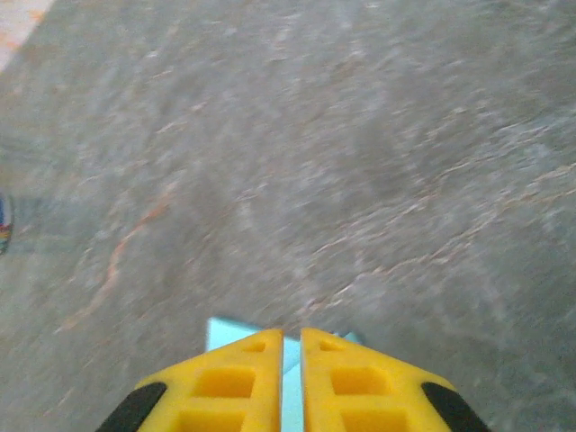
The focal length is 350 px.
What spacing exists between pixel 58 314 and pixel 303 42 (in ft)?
0.912

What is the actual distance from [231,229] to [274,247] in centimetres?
2.8

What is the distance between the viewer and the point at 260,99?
171 millimetres

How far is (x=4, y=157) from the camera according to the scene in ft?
1.293

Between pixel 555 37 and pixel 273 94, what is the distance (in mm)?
108

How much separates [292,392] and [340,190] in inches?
3.36

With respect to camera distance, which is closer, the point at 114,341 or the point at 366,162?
the point at 366,162

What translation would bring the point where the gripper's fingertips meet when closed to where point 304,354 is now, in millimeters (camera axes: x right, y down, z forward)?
(2, -5, -18)

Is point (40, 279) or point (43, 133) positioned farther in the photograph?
point (43, 133)

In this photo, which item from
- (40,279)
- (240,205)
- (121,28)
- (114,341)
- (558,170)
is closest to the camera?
(558,170)

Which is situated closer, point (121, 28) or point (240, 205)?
point (240, 205)

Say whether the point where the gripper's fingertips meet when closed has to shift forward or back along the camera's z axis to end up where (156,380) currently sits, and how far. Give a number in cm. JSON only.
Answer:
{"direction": "back", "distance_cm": 2.8}

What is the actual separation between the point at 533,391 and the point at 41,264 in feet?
1.176

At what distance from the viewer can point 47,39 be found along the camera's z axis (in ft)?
1.142

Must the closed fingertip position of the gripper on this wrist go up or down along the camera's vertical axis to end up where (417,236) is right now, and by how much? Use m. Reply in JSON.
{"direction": "up", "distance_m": 0.027}

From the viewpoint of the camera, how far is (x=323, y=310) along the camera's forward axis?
141 millimetres

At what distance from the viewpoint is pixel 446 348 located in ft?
0.374

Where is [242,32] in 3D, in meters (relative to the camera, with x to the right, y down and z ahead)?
(-0.026, -0.094, 0.183)

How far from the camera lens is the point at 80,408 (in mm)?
248

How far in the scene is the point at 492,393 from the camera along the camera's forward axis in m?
0.105

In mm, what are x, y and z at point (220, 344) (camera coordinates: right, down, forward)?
(-35, 64, 172)

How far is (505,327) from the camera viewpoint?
10.5 centimetres

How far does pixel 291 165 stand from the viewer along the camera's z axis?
15.7 cm

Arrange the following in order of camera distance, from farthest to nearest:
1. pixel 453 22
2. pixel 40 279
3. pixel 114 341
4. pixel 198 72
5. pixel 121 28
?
pixel 40 279
pixel 121 28
pixel 114 341
pixel 198 72
pixel 453 22

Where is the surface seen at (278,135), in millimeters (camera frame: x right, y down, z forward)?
(-6, -36, 163)

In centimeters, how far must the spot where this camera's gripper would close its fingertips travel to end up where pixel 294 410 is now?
6.6
